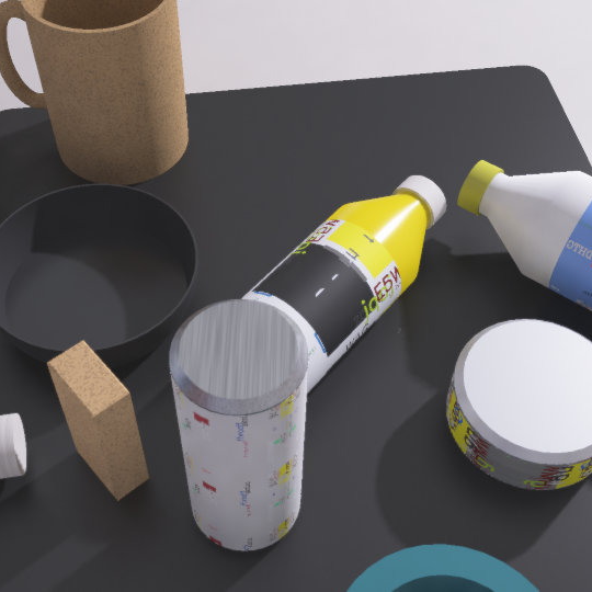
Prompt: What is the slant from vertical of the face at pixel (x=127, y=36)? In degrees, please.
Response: 0°

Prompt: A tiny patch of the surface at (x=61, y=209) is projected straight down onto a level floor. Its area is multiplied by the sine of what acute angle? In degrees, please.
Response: 13°

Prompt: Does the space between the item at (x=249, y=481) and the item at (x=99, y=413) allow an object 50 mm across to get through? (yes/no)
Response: No

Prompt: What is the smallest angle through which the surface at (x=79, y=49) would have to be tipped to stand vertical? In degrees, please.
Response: 0°

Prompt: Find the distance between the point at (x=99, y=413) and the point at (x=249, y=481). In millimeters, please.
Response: 71 mm

